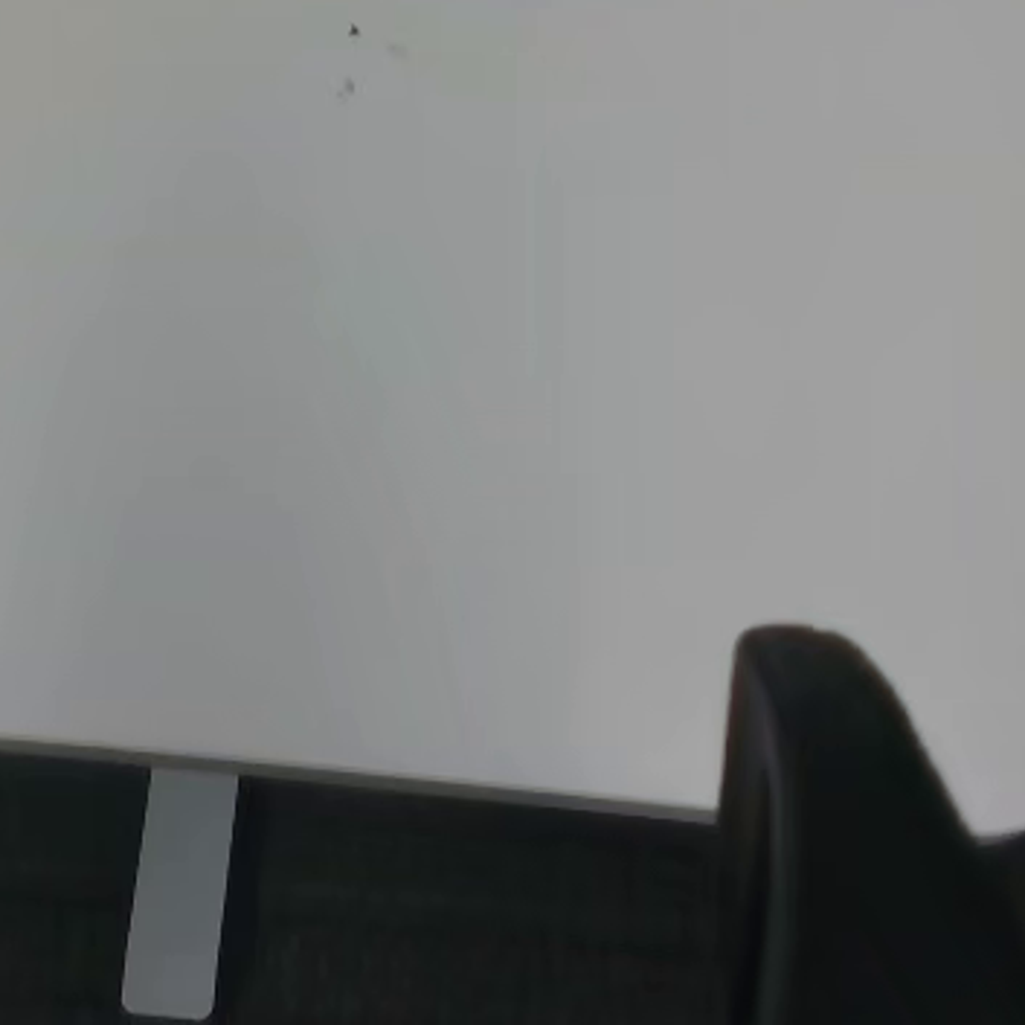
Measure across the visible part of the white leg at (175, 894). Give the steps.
Physical size ≈ 6.7 cm
Edges: (133, 889), (226, 900)
Size in the image = sqrt((226 - 133)^2 + (900 - 889)^2) = 94 px
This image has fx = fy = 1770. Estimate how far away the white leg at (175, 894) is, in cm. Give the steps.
Distance = focal length * physical size / size in the image = 1770 * 6.7 / 94 = 126.2 cm
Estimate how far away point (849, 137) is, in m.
0.55
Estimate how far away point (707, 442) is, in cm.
50.4
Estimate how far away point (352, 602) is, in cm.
48.6
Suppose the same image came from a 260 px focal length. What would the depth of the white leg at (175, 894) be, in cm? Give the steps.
Distance = focal length * physical size / size in the image = 260 * 6.7 / 94 = 18.5 cm
